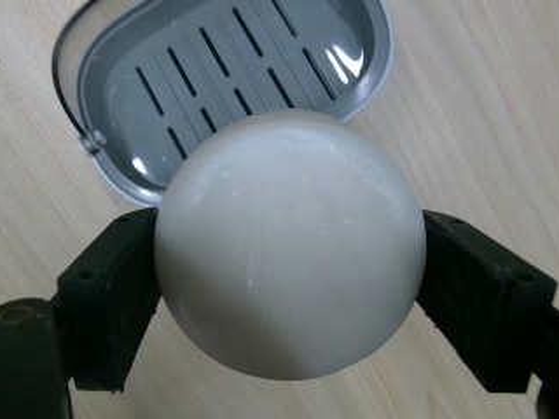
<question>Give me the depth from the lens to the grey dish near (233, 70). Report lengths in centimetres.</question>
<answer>18.4</answer>
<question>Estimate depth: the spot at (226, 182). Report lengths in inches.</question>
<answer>2.9</answer>
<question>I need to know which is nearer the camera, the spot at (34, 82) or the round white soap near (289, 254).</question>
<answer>round white soap near (289, 254)</answer>
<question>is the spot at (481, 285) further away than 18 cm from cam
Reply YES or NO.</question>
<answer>NO</answer>
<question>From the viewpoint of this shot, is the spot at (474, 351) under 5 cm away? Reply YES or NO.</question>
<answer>NO</answer>
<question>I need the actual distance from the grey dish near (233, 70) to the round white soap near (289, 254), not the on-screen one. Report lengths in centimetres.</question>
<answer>13.6</answer>
